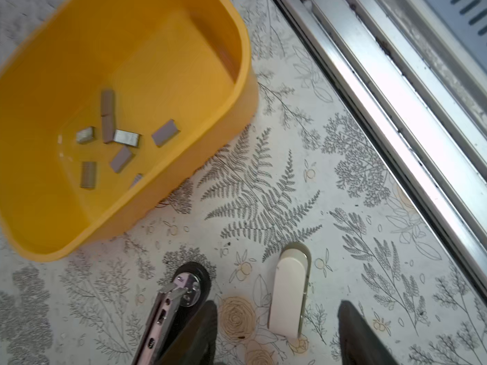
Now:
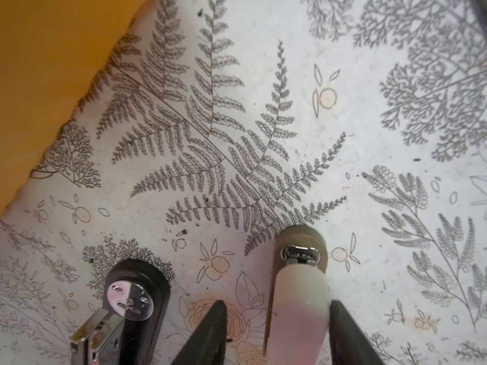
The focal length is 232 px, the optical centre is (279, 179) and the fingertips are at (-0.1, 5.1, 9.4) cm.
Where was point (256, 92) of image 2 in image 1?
[278, 169]
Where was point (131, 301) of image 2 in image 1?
[186, 288]
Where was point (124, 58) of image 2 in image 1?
[221, 153]
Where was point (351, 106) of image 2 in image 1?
[322, 177]
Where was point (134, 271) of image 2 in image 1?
[194, 267]
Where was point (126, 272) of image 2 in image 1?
[188, 267]
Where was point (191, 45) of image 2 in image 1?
[251, 149]
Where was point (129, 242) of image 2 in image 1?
[194, 249]
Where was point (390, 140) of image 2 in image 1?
[342, 195]
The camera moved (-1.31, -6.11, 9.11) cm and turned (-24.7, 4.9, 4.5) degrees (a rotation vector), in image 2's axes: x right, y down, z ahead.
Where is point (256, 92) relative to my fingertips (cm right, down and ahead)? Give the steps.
Same point in image 1: (278, 169)
Lens distortion: small, but non-square pixels can throw off triangulation
Estimated depth: about 9.9 cm
Right of the camera: about -1.0 cm
Down from the camera: about -3.5 cm
From the fingertips = (right, down, depth) - fingertips = (-1.0, -3.5, 9.9) - (-0.1, 5.1, 9.4) = (-0.9, -8.6, 0.5) cm
Is that point where the fingertips would close? no
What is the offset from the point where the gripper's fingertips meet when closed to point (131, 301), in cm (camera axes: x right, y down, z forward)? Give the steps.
Same point in image 1: (186, 288)
Lens distortion: small
With the camera's turn undone = (186, 288) rotated by (24.7, -4.9, -4.5) degrees = (178, 190)
Shift in y = 190 - 301 = -111 px
Pixels from centre = 190 - 179 = 11 px
Depth = (focal length * move down - pixels from centre * move ahead) / shift = (232 * (-6.11) - 11 * 9.11) / (-111) = (-1417.52 - 100.21) / (-111) = -1517.73 / (-111) = 13.7 cm
Right of the camera: about -8.7 cm
Down from the camera: about 6.7 cm
From the fingertips = (right, down, depth) - fingertips = (-8.7, 6.7, 13.7) - (-0.1, 5.1, 9.4) = (-8.6, 1.6, 4.3) cm
Is that point where the fingertips would close? no
